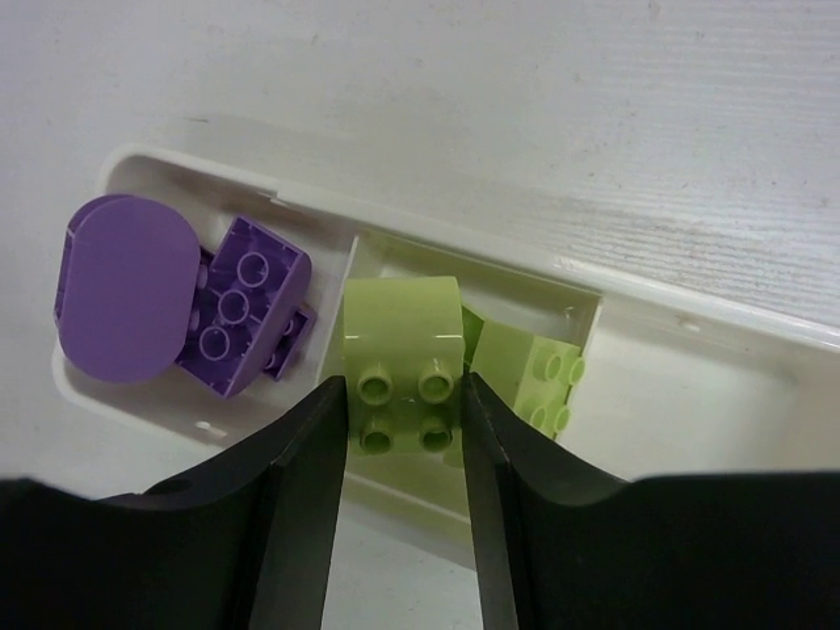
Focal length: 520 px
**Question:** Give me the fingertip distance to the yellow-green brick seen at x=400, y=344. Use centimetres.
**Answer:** 1.7 centimetres

